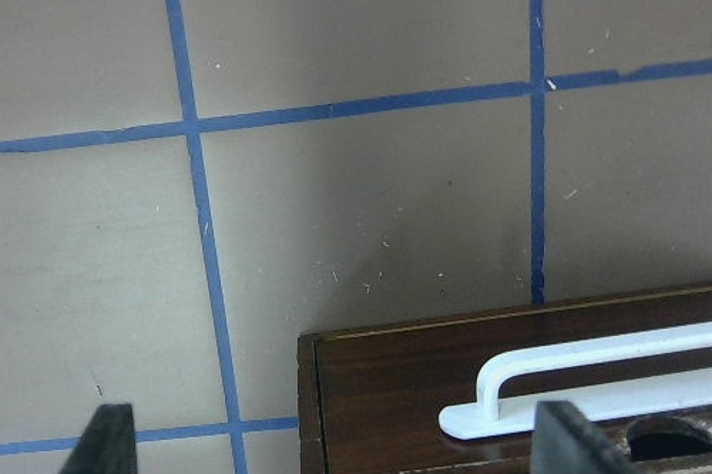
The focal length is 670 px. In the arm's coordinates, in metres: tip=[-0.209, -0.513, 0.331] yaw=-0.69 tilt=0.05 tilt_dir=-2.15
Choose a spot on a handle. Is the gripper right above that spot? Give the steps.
Handle: pixel (469, 420)
Going straight down, the gripper lands at: (309, 185)
Error right in the picture ≈ 0.081 m
Error up in the picture ≈ -0.099 m
Picture right, in the arm's axes = (cos(yaw), sin(yaw)) = (cos(-0.69), sin(-0.69)) = (0.771, -0.637)
Picture up, in the arm's axes = (-sin(yaw), cos(yaw)) = (0.637, 0.771)
Move = error right * picture right + error up * picture up = 0.081 * (0.771, -0.637) + (-0.099) * (0.637, 0.771) = (-0.001, -0.128) m
Goal = tip + move = (-0.209, -0.513) + (-0.001, -0.128) = (-0.210, -0.641) m
Length of the move = sqrt((-0.001)^2 + (-0.128)^2) = 0.128 m
Lined up (within 0.02 m)? 0.128 >= 0.02, so no
